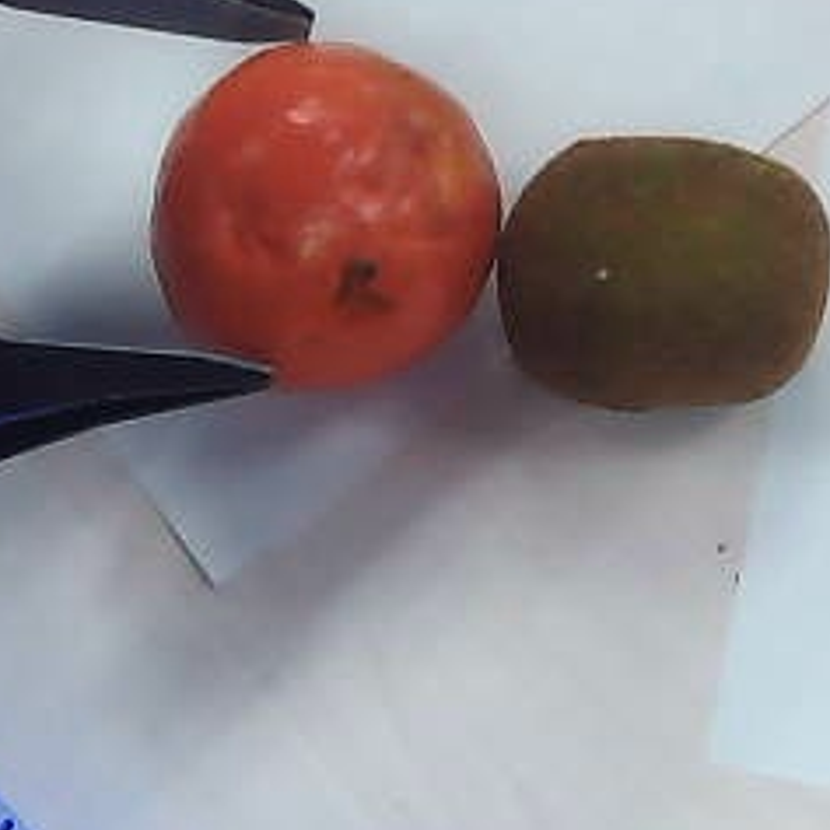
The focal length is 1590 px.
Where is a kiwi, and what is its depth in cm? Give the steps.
Pixel: (667, 267)
Endpoints: (665, 138), (665, 407)
Size in pixels = 407 − 138 = 269 px
Actual size ≈ 5.8 cm
Distance from the camera = focal length × actual size ÷ size in pixels = 1590 × 5.8 ÷ 269 = 34.3 cm
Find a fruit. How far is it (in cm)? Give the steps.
Pixel: (323, 211)
Endpoints: (169, 138), (479, 293)
Size in pixels = √((479 − 169)² + (293 − 138)²) = 347 px
Actual size ≈ 7.5 cm
Distance from the camera = focal length × actual size ÷ size in pixels = 1590 × 7.5 ÷ 347 = 34.4 cm
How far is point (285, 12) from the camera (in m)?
0.337
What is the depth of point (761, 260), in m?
0.334
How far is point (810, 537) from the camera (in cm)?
36.4
